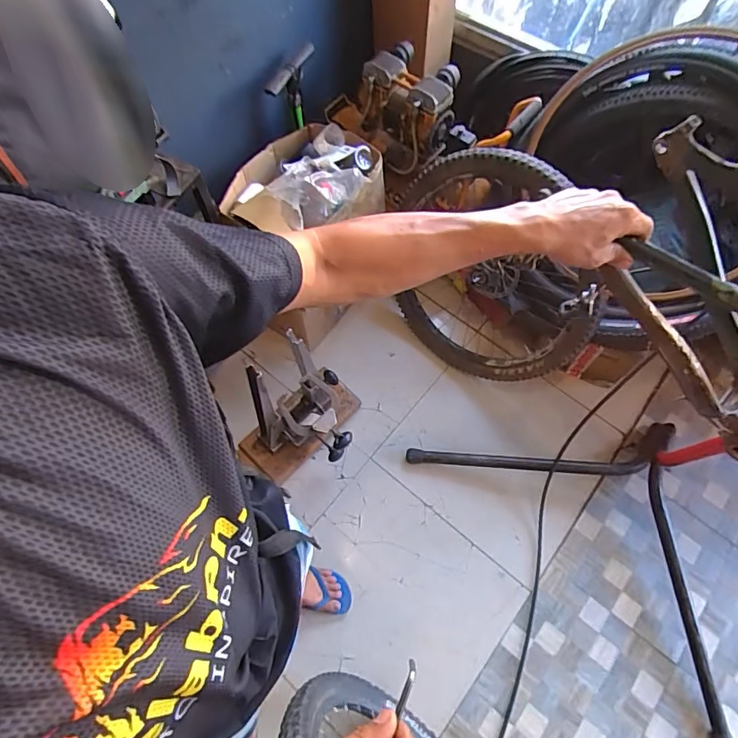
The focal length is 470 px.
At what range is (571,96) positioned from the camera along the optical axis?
1216 millimetres

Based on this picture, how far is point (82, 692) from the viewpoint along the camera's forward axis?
22.3 centimetres

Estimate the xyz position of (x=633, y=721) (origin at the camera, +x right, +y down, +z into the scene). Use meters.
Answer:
(0.669, 0.893, 1.200)

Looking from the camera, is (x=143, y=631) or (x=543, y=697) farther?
(x=543, y=697)

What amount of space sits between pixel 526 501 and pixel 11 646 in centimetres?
138.7

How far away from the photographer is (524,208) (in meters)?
0.471

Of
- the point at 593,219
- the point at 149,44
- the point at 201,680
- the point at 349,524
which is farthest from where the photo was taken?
the point at 349,524

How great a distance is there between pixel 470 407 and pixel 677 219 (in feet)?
2.418

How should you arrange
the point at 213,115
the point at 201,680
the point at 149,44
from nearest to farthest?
the point at 201,680
the point at 149,44
the point at 213,115

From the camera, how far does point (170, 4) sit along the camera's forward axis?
3.136 ft

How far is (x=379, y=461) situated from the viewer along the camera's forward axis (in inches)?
57.13

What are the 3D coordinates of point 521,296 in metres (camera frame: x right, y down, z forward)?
(0.433, -0.207, 1.349)

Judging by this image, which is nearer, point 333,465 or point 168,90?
point 168,90

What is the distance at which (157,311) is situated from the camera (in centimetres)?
25.0

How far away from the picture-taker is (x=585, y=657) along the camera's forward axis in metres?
1.256

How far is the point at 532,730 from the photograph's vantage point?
1.190m

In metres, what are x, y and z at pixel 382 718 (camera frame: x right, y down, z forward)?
(0.011, 0.271, 0.368)

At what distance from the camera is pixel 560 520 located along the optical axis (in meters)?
1.381

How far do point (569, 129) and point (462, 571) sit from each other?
4.017 ft

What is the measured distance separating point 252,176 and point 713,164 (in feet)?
3.660

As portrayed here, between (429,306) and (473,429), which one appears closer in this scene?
(473,429)

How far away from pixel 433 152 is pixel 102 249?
137.6cm

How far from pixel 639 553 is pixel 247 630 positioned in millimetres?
1336
